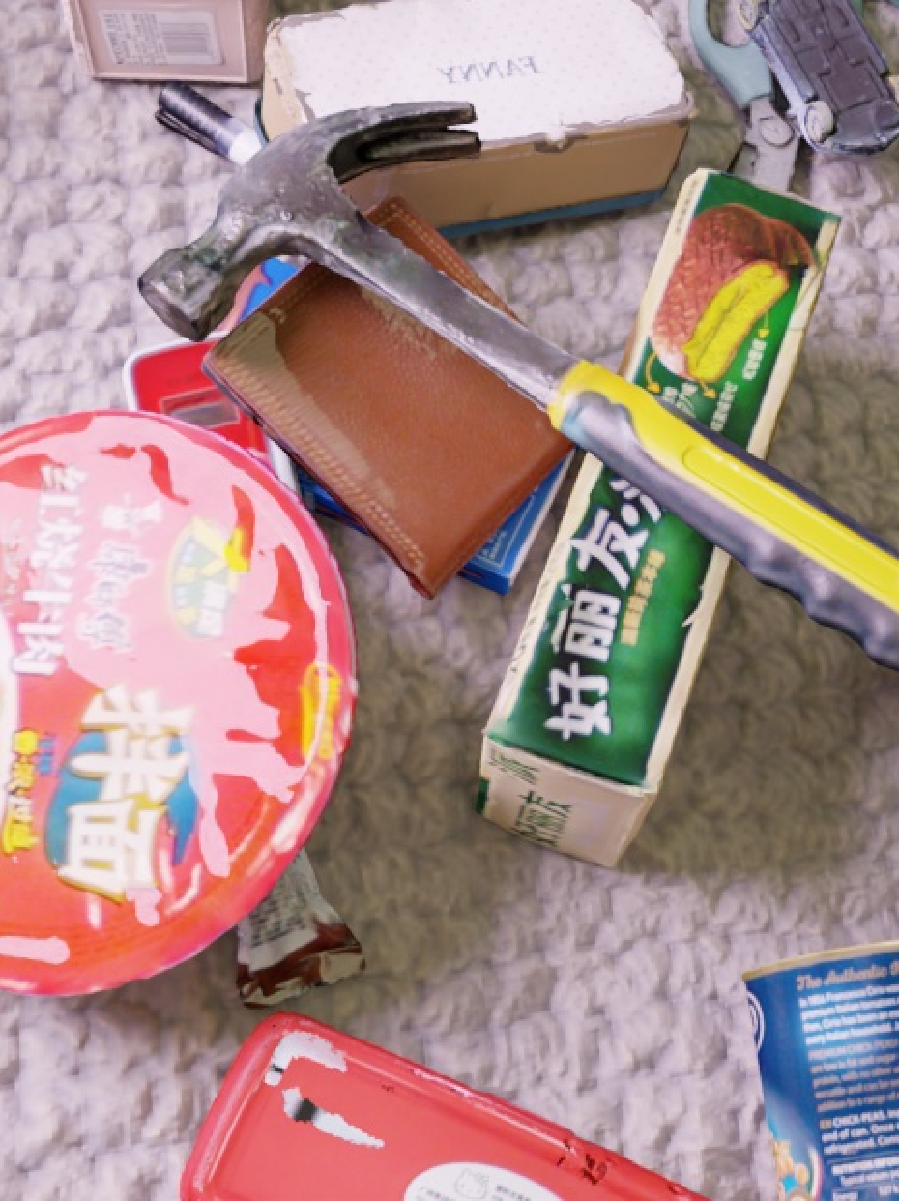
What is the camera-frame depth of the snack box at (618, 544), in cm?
66.1
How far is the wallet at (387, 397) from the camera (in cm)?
66.6
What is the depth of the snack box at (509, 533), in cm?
70.3
